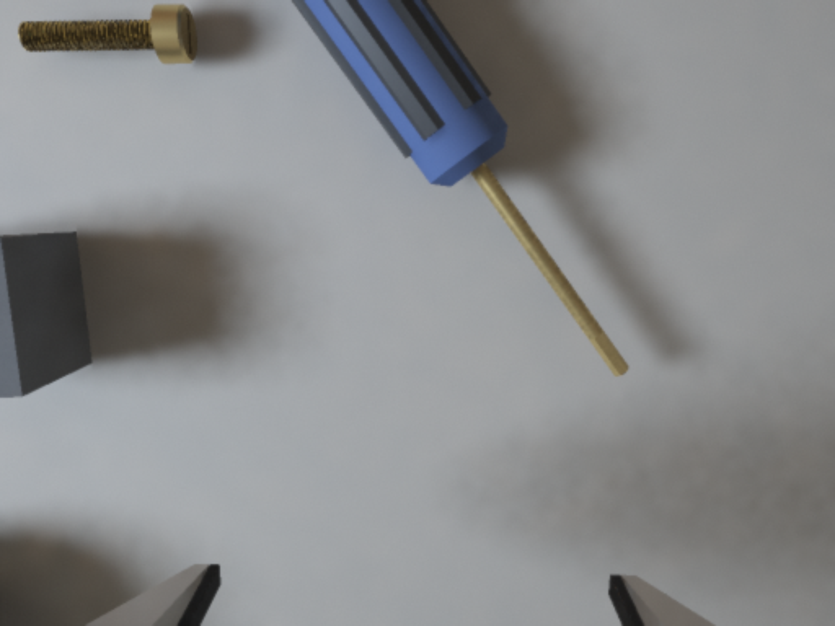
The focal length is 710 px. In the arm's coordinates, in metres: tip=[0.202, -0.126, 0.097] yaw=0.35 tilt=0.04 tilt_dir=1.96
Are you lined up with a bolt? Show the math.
Bolt: at (157, 33)
Where the gripper would land: (416, 493)
Gap right in the picture ≈ -0.053 m
Gap up in the picture ≈ 0.099 m
Picture right, in the arm's axes = (cos(yaw), sin(yaw)) = (cos(0.35), sin(0.35)) = (0.939, 0.343)
Picture up, in the arm's axes = (-sin(yaw), cos(yaw)) = (-0.343, 0.939)
Move = gap right · picture right + gap up · picture up = -0.053 · (0.939, 0.343) + 0.099 · (-0.343, 0.939) = (-0.084, 0.075) m
Goal = tip + move = (0.202, -0.126) + (-0.084, 0.075) = (0.118, -0.051) m
Distance to move = √((-0.084)² + 0.075²) = 0.113 m
Lined up (within 0.02 m)? 0.113 ≥ 0.02, so no
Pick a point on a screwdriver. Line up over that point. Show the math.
Screwdriver: at (436, 113)
Where the gripper would land: (416, 493)
Gap right in the picture ≈ 0.002 m
Gap up in the picture ≈ 0.083 m
Picture right, in the arm's axes = (cos(yaw), sin(yaw)) = (cos(0.35), sin(0.35)) = (0.939, 0.343)
Picture up, in the arm's axes = (-sin(yaw), cos(yaw)) = (-0.343, 0.939)
Move = gap right · picture right + gap up · picture up = 0.002 · (0.939, 0.343) + 0.083 · (-0.343, 0.939) = (-0.027, 0.079) m
Goal = tip + move = (0.202, -0.126) + (-0.027, 0.079) = (0.175, -0.047) m
Distance to move = √((-0.027)² + 0.079²) = 0.083 m
Lined up already (within 0.02 m)? 0.083 ≥ 0.02, so no
